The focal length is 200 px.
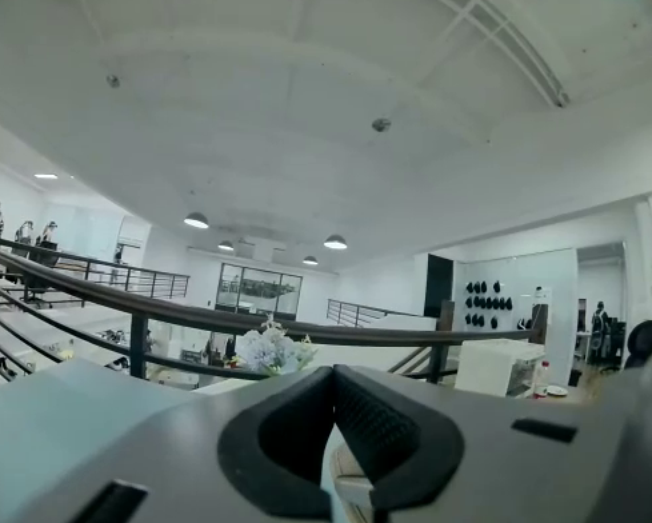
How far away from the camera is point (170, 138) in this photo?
263.1 cm

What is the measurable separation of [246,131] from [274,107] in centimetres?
68.2

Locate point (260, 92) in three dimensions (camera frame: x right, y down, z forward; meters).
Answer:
(-0.825, -2.137, 2.040)

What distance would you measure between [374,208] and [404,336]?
12.925 feet

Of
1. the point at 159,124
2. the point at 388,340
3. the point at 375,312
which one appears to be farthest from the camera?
the point at 375,312

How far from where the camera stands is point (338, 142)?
9.160 feet

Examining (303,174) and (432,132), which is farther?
(303,174)

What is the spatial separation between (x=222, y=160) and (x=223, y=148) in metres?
0.34

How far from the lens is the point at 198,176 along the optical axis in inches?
145.02

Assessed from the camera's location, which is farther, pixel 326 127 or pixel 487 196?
pixel 326 127

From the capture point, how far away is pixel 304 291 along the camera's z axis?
6.68 m

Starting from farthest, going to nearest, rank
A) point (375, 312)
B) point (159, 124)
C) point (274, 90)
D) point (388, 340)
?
point (375, 312)
point (159, 124)
point (274, 90)
point (388, 340)

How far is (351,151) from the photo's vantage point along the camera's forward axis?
9.630 ft

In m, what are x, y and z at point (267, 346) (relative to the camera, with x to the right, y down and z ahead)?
(-0.115, 0.166, 0.369)

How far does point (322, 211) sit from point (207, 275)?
4.33 meters

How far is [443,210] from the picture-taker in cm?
283.7

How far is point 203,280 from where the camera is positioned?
235.85 inches

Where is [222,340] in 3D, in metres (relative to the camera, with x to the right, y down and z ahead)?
(-3.458, 2.641, 6.002)

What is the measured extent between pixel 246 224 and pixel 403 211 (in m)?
4.49

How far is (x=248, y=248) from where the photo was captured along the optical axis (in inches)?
246.50

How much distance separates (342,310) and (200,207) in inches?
203.47

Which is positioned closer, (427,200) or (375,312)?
(427,200)

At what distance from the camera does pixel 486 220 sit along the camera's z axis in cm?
216.3
